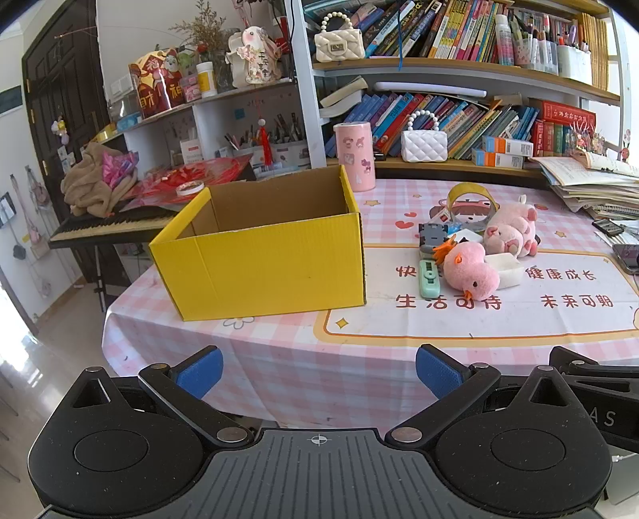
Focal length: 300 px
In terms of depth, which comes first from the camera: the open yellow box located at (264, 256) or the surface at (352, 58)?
the open yellow box located at (264, 256)
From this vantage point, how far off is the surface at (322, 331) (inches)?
13.0 in
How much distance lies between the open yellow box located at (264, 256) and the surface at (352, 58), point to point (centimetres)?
62.0 cm
